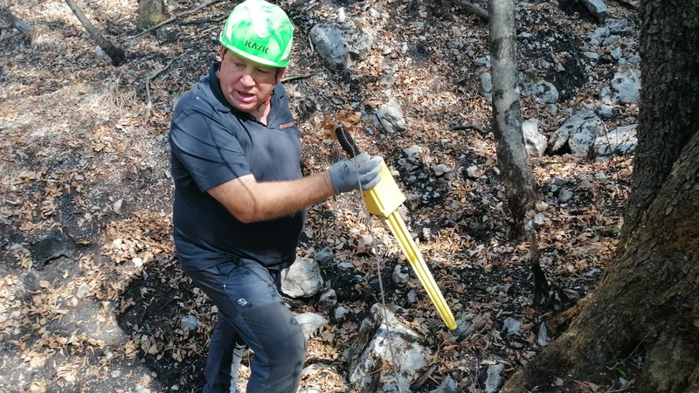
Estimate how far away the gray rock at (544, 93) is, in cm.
645.7
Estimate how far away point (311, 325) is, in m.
4.004
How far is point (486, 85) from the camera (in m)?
6.533
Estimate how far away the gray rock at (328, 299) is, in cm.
420.3
